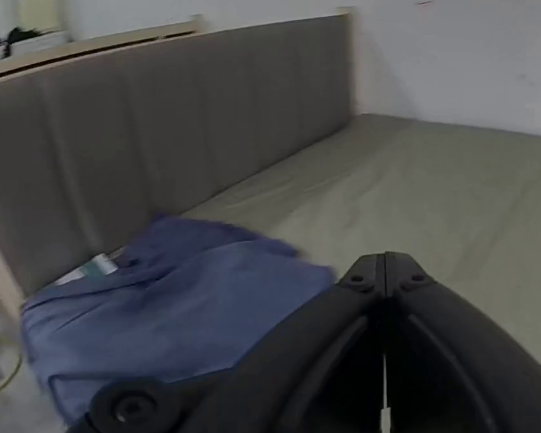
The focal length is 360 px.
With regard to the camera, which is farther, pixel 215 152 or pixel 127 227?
pixel 215 152

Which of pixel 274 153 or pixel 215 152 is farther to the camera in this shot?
pixel 274 153

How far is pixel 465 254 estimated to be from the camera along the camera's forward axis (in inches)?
21.46

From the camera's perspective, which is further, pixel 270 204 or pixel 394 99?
pixel 394 99

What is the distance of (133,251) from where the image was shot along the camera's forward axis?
0.704 metres

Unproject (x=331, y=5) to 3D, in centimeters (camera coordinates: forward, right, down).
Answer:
(112.8, 19.0, -74.1)

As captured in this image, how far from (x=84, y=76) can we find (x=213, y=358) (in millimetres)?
485

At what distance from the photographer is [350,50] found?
1.082 m

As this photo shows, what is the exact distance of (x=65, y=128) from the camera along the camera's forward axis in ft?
1.881

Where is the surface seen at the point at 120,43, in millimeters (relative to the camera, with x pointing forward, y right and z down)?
(1355, -665, -649)

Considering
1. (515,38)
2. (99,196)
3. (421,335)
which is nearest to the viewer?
(421,335)

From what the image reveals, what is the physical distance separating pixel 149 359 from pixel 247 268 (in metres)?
0.213

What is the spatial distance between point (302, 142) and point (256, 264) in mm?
530

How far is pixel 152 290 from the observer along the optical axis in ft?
1.963

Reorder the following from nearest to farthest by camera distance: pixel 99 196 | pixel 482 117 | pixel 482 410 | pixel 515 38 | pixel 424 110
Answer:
pixel 482 410 → pixel 99 196 → pixel 515 38 → pixel 482 117 → pixel 424 110

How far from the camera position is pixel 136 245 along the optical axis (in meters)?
0.725

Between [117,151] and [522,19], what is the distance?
1.065m

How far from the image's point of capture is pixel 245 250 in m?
0.632

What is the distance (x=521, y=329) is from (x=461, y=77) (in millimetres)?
844

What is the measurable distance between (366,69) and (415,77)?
0.187 meters

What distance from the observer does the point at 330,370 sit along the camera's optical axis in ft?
0.241

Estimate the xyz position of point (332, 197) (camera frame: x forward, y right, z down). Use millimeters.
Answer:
(781, 133, -40)

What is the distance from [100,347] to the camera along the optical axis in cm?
50.5
